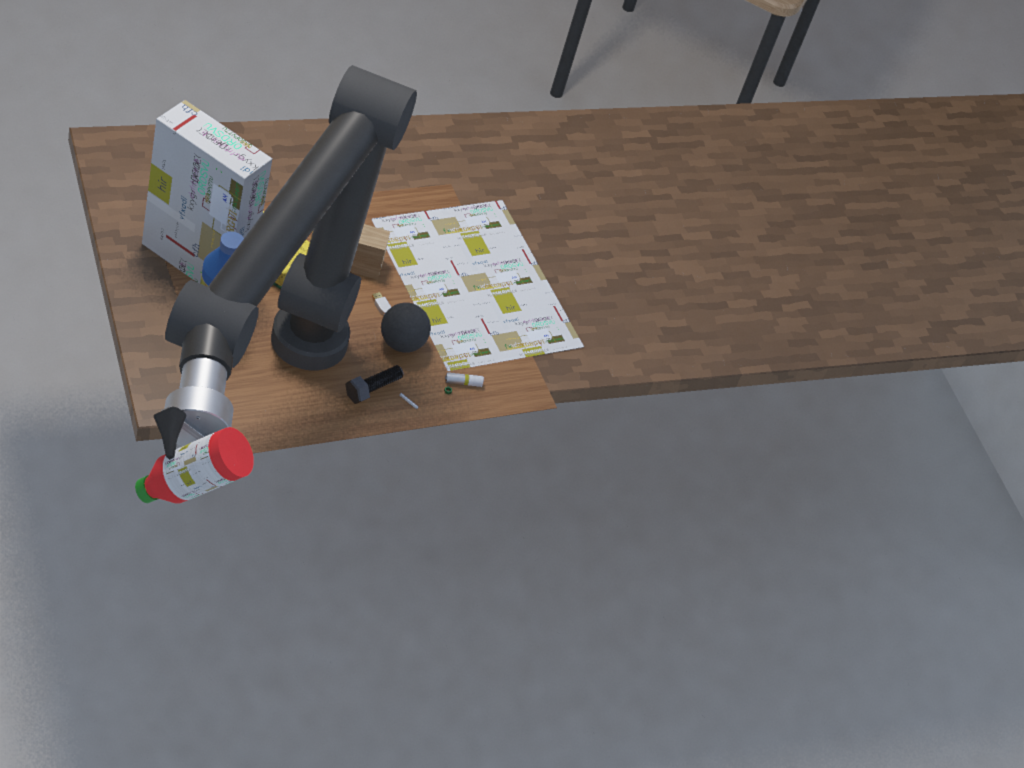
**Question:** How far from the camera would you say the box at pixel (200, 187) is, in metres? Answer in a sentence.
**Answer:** That's 2.62 m.

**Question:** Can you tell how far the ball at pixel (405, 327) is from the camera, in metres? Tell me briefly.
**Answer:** Approximately 2.69 m.

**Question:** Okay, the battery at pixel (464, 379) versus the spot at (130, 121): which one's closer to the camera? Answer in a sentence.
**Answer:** The battery at pixel (464, 379) is closest.

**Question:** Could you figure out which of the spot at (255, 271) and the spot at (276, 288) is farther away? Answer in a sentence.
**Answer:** The spot at (276, 288), it's more distant.

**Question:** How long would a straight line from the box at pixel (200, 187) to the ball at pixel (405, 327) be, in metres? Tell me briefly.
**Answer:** 0.33 m

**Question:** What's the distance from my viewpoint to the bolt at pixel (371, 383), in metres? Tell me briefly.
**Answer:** Maybe 2.65 m.

